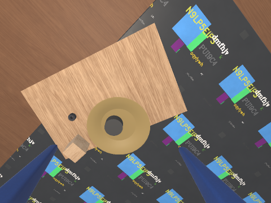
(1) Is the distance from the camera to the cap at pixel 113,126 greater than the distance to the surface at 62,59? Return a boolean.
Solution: false
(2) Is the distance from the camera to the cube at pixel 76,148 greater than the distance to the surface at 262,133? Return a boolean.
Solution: false
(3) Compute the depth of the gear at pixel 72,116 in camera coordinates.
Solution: 0.442 metres
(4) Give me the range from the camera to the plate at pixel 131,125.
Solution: 0.456 metres
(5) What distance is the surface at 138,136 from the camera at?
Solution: 0.461 metres
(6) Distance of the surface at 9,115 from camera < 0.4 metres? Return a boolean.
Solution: false
